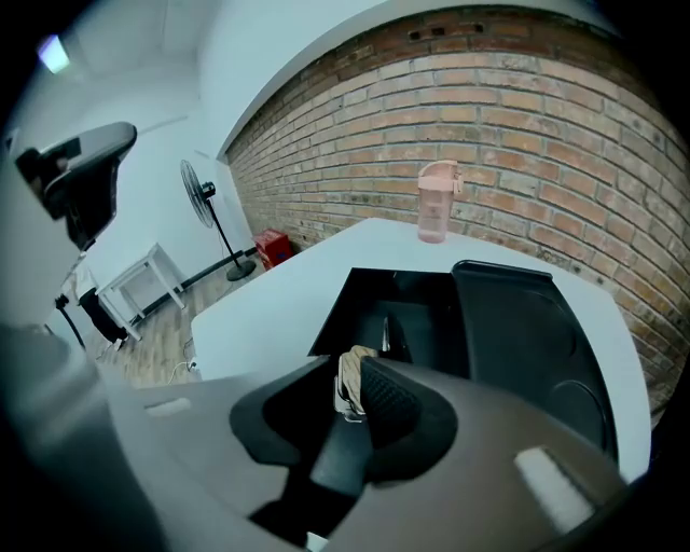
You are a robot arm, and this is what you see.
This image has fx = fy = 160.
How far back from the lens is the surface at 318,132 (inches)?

25.1 inches

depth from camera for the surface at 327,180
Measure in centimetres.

77.7 centimetres

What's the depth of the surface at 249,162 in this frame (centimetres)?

123.4 centimetres

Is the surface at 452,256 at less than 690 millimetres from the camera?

Yes

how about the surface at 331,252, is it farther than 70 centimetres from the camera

No

